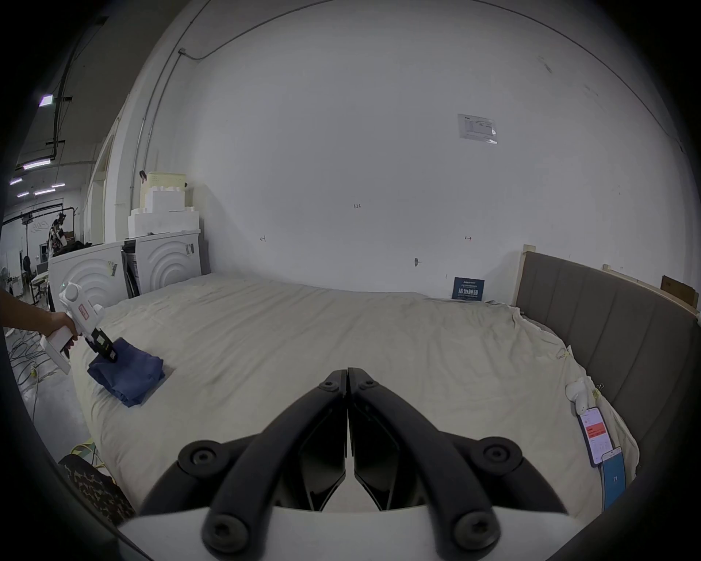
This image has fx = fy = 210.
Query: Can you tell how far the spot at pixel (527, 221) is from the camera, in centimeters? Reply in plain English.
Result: The spot at pixel (527, 221) is at a depth of 83.4 centimeters.
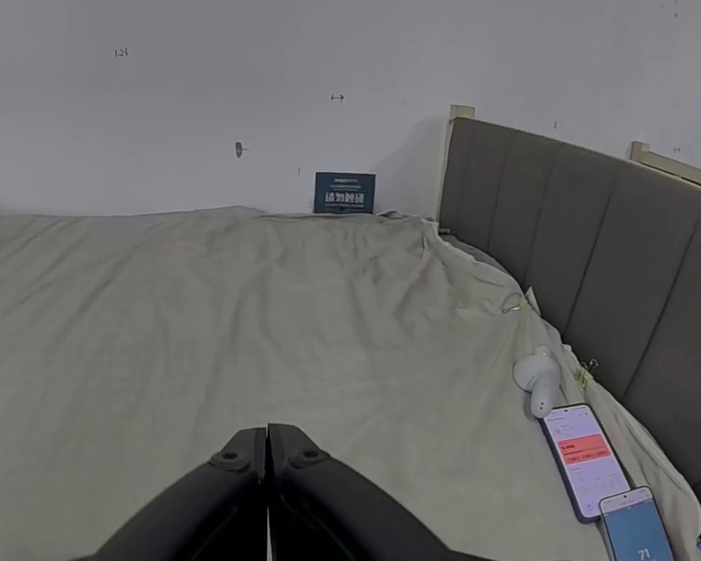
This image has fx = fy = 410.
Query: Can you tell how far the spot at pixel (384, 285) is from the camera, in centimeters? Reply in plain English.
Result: The spot at pixel (384, 285) is at a depth of 74.9 centimeters.
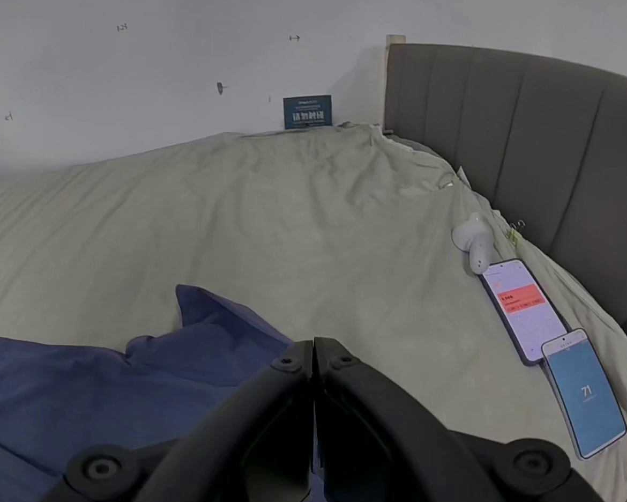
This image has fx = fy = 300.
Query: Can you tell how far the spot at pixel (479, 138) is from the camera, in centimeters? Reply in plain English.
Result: The spot at pixel (479, 138) is at a depth of 49.7 centimeters.
